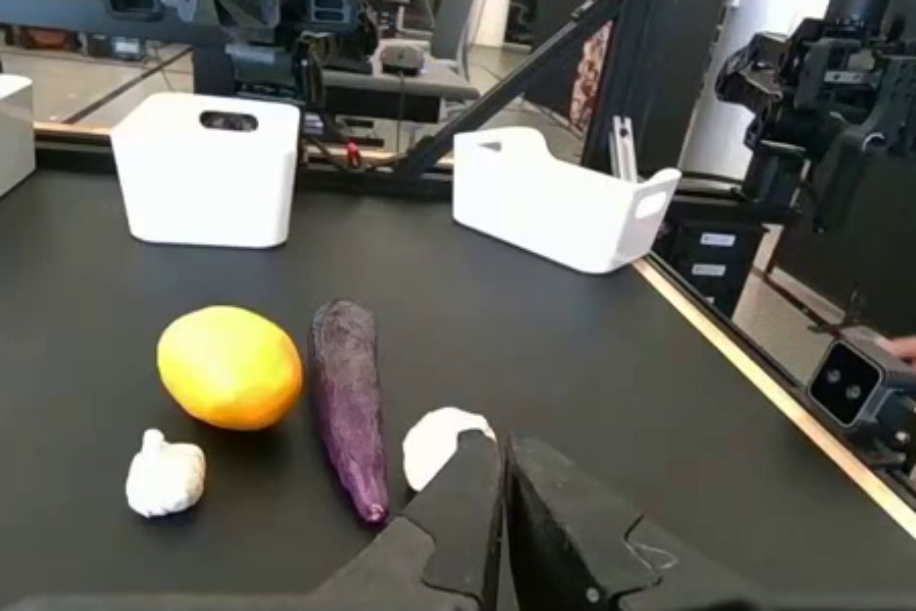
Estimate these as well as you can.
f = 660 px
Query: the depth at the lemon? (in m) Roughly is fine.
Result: Roughly 0.31 m
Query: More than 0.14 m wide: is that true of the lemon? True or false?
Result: False
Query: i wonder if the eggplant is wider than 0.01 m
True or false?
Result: True
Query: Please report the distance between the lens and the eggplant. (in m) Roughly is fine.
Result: Roughly 0.36 m
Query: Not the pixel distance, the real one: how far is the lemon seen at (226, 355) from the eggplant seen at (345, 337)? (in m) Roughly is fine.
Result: Roughly 0.07 m
